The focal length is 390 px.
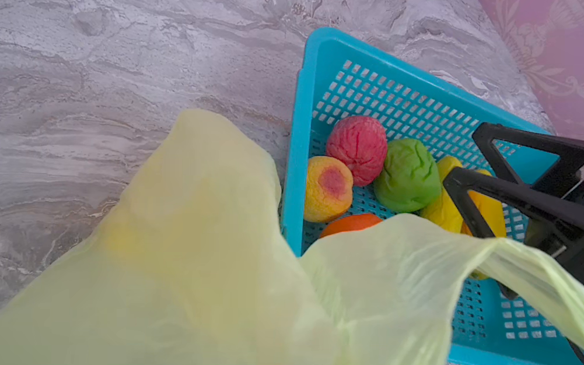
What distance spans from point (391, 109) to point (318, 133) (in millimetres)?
85

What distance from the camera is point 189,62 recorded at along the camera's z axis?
422 mm

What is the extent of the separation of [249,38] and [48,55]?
21.8 centimetres

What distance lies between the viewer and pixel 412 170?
0.43 m

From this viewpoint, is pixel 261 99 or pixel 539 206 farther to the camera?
pixel 261 99

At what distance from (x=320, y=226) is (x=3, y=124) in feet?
0.97

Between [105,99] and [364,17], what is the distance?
39.3cm

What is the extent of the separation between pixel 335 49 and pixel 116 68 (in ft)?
0.71

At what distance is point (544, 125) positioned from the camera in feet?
2.28

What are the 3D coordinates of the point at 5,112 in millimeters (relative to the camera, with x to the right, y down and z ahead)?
(-244, -55, 321)

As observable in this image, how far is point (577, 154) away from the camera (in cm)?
30.2

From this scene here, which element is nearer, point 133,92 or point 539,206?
point 539,206

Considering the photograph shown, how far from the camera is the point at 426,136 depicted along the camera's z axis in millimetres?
477

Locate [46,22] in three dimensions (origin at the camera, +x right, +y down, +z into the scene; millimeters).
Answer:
(-237, -144, 366)

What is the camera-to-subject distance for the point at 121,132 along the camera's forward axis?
361 mm

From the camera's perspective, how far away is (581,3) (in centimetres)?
70.0

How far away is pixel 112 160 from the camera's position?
0.35m

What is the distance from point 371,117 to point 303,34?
15.0 cm

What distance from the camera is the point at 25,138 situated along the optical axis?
0.32 metres

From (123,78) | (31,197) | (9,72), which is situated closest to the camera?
(31,197)

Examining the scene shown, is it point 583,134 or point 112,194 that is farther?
point 583,134

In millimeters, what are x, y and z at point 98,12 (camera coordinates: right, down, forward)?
(-200, -164, 396)

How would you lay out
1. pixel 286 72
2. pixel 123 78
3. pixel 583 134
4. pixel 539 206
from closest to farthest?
pixel 539 206, pixel 123 78, pixel 286 72, pixel 583 134
